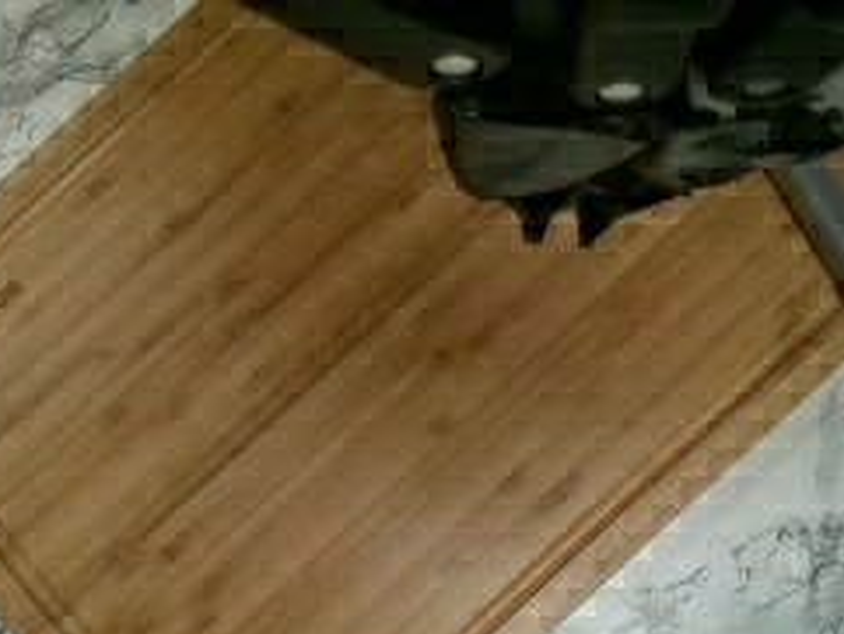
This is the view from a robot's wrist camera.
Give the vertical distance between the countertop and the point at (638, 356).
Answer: 16 mm
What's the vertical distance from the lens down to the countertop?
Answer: 446 mm
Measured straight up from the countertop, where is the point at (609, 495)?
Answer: 16 mm
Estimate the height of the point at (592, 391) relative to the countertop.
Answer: 15 mm
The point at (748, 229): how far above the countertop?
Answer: 15 mm
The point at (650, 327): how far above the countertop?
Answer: 15 mm
